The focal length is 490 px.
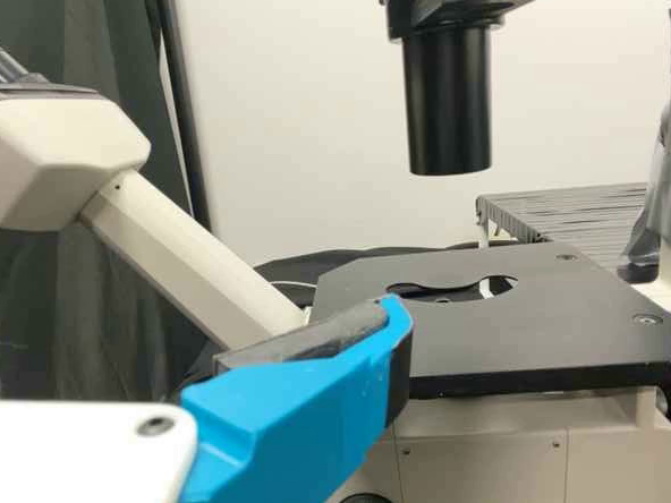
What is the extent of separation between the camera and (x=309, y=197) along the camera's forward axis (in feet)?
3.871

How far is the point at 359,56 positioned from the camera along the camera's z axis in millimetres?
1081

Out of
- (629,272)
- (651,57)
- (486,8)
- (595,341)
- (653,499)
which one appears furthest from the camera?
(651,57)

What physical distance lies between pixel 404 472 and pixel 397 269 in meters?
0.137

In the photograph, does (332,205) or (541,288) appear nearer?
(541,288)

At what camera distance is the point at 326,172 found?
115.9 cm

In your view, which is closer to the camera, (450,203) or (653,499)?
(653,499)

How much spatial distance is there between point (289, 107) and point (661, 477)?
1.013 m

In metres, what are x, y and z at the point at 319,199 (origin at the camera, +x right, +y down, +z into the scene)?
(-0.039, -0.124, 1.179)

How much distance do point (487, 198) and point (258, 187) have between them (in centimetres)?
61.6

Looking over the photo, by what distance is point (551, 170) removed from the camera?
3.594 feet

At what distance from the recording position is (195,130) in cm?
117.1

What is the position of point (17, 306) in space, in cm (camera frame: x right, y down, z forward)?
(-50.7, 8.8, 80.1)

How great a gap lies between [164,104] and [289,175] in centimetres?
31.3

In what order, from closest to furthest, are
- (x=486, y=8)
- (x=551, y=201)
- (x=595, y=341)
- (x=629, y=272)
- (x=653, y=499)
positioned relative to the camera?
(x=486, y=8)
(x=595, y=341)
(x=653, y=499)
(x=629, y=272)
(x=551, y=201)

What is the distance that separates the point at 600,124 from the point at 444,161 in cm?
97.6

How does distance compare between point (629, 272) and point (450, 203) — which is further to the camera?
point (450, 203)

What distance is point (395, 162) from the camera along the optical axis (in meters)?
1.134

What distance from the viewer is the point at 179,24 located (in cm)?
111.5

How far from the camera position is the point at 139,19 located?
1.018m

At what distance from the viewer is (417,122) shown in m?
0.255

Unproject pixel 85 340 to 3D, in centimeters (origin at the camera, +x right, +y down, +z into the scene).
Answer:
(-46.8, 16.7, 94.0)

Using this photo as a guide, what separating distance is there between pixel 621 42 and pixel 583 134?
191mm
